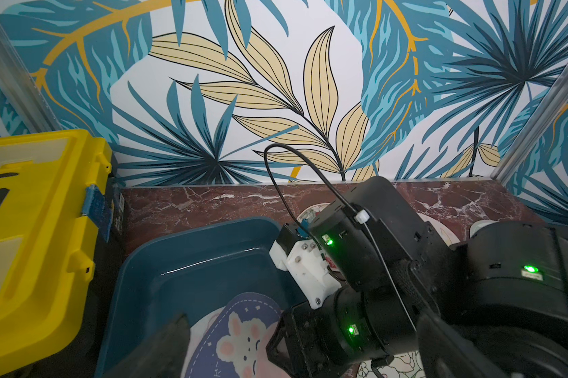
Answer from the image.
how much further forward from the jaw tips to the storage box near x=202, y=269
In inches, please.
Around 9.7 inches

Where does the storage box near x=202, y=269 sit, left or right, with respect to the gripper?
Left

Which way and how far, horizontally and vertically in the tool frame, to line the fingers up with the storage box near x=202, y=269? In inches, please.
Left: 7.1 inches / down: 8.6 inches

